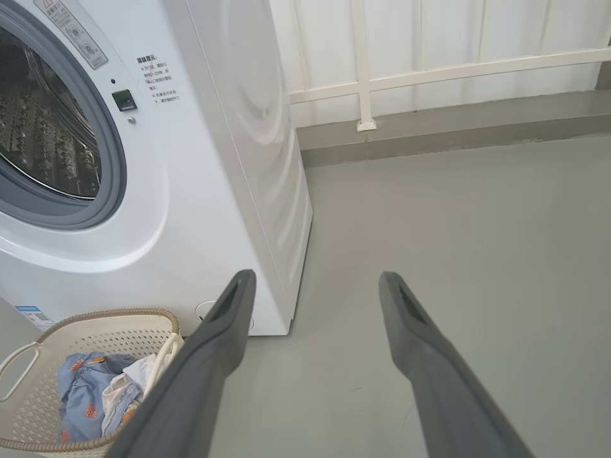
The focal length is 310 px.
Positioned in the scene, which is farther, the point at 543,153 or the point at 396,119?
the point at 396,119

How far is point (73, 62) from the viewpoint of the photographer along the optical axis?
13.05 inches

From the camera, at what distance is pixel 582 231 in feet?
2.12

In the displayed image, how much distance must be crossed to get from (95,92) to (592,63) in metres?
1.39

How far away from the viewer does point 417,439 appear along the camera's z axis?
1.373 ft

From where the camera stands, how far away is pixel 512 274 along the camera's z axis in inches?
23.67

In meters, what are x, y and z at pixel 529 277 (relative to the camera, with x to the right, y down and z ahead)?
(0.424, 0.092, 0.588)

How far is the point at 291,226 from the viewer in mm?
644

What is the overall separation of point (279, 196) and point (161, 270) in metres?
0.23

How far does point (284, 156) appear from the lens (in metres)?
0.63

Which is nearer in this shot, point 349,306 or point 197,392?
point 197,392

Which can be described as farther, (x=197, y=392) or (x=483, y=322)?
(x=483, y=322)

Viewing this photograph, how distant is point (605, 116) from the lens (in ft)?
2.98

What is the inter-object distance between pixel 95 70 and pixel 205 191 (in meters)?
0.17

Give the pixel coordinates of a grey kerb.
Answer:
[473,130]

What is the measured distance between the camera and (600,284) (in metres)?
0.54

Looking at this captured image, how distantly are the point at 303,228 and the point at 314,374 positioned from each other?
33.4cm

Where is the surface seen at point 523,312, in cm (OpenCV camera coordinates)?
(37.4, 14.4, 53.3)
